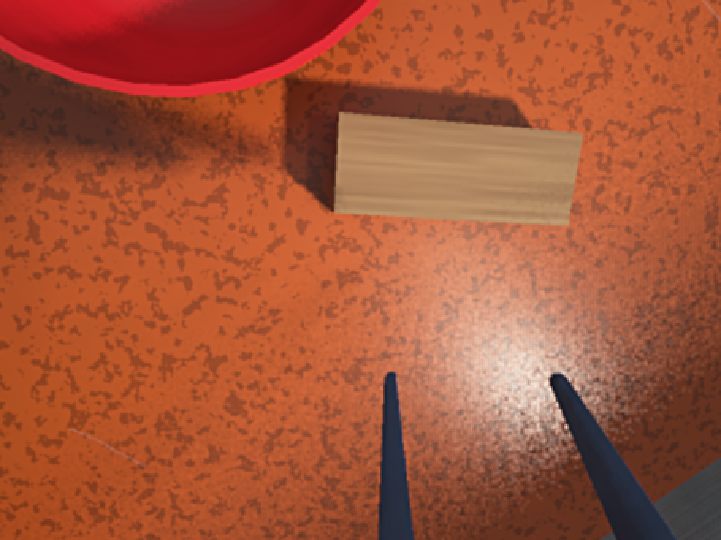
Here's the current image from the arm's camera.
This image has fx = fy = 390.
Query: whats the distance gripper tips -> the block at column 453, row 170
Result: Approx. 87 millimetres.
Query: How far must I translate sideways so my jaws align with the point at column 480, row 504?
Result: Right 41 millimetres.
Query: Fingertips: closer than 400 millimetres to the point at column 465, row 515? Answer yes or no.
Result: Yes.
